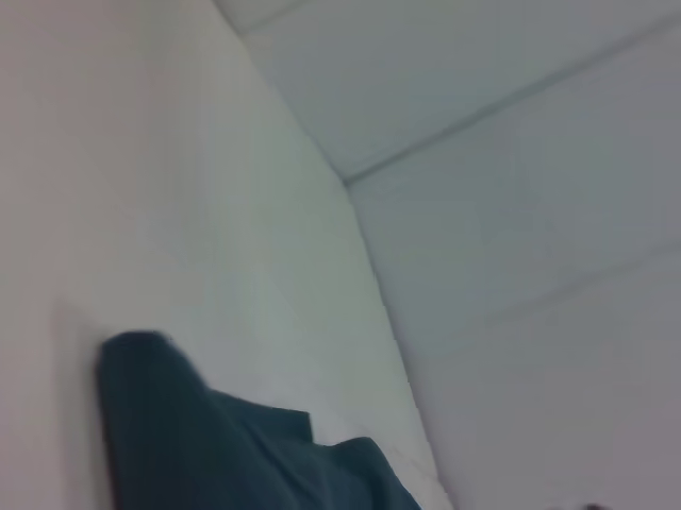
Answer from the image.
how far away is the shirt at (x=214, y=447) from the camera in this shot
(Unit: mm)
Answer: The shirt at (x=214, y=447) sits about 298 millimetres away.
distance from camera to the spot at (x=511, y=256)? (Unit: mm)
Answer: Close to 991 millimetres.
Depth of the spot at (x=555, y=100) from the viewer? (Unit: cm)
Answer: It's about 108.1 centimetres away.
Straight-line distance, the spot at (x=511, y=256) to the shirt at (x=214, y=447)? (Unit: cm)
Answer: Somewhere around 77.1 centimetres.
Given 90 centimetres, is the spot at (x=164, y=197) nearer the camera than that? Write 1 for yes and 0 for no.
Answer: 1
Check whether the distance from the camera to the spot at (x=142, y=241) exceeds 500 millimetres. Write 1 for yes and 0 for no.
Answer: 0
